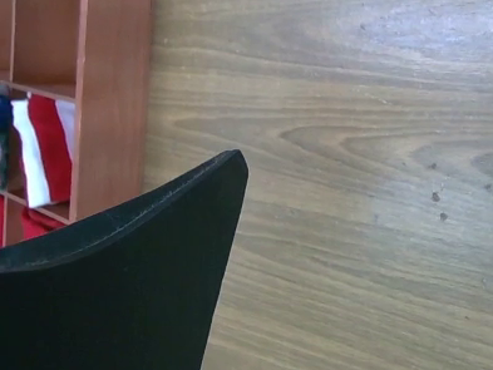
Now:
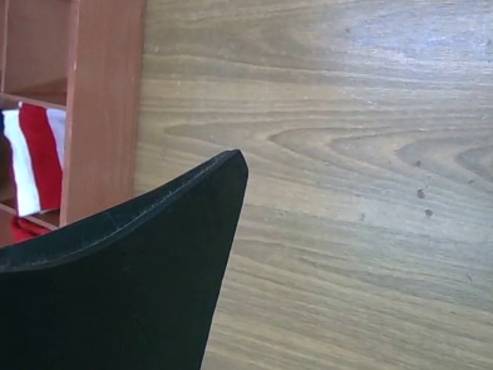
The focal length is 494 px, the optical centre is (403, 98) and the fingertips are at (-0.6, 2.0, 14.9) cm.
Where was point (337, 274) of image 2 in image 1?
[349, 274]
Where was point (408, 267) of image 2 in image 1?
[421, 270]
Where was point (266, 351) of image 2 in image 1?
[276, 348]
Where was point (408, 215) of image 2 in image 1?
[422, 217]
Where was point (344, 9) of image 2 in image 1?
[359, 5]
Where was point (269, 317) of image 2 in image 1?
[279, 315]
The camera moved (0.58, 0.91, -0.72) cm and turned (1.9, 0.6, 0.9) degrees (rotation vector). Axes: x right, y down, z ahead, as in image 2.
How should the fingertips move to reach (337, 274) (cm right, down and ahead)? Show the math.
In image 1: (349, 274)
Lens distortion: small
With the camera's turn undone = (349, 274) rotated by (-1.9, -0.6, -0.9) degrees = (346, 294)
Disparity in y = 294 - 274 = 20 px
Pixels from centre = 294 - 98 = 196 px
Depth = (focal length · move down - pixels from centre · move ahead) / disparity = (494 · 0.91 - 196 · (-0.72)) / 20 = (449.54 - (-141.12)) / 20 = 590.66 / 20 = 29.5 cm
Right of the camera = (x - centre x) · depth / focal length = (337 - 403) · 29.5 / 494 = -3.9 cm
Down from the camera = (y - centre y) · depth / focal length = (274 - 98) · 29.5 / 494 = 10.5 cm
From the fingertips = (right, down, depth) - fingertips = (-3.9, 10.5, 29.5) - (-0.6, 2.0, 14.9) = (-3.3, 8.5, 14.6) cm
Would closing now pinch that exact spot? no
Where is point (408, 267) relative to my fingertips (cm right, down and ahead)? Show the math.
In image 1: (421, 270)
Lens distortion: small
With the camera's turn undone = (421, 270) rotated by (-1.9, -0.6, -0.9) degrees = (419, 288)
Disparity in y = 288 - 267 = 21 px
Pixels from centre = 288 - 98 = 190 px
Depth = (focal length · move down - pixels from centre · move ahead) / disparity = (494 · 0.91 - 190 · (-0.72)) / 21 = (449.54 - (-136.8)) / 21 = 586.34 / 21 = 27.9 cm
Right of the camera = (x - centre x) · depth / focal length = (408 - 403) · 27.9 / 494 = 0.3 cm
Down from the camera = (y - centre y) · depth / focal length = (267 - 98) · 27.9 / 494 = 9.5 cm
From the fingertips = (right, down, depth) - fingertips = (0.3, 9.5, 27.9) - (-0.6, 2.0, 14.9) = (0.9, 7.5, 13.0) cm
Would closing now pinch that exact spot? no
